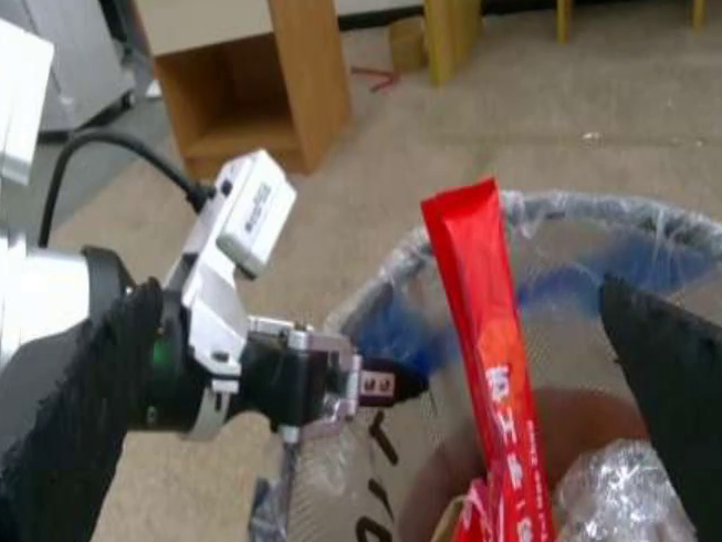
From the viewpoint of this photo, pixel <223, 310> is 0.23 m away.
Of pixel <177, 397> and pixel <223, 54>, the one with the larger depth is pixel <223, 54>.
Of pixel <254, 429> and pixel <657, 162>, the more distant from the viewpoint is pixel <657, 162>.
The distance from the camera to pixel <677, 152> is 1.08 m.
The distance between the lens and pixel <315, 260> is 1.11 m.
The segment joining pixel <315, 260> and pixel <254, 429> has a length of 0.35 m.
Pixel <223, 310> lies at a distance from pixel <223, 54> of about 1.55 m.
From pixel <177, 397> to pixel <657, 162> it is 1.08 m.
